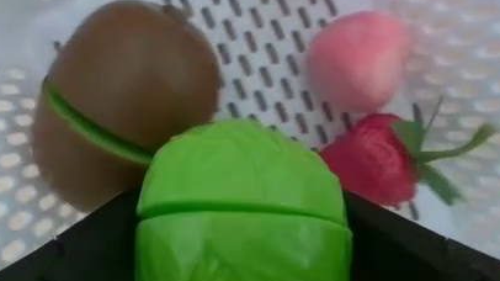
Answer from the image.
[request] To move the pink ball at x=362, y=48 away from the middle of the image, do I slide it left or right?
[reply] right
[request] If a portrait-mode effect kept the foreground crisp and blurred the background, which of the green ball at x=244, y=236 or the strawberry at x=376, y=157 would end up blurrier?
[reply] the strawberry
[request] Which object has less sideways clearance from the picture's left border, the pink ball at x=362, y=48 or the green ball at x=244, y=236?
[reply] the green ball
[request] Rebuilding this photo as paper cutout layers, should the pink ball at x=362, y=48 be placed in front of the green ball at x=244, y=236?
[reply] no
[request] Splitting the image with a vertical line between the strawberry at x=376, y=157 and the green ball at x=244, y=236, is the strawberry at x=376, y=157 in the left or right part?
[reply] right
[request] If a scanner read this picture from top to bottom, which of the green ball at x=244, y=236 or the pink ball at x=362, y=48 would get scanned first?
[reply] the pink ball
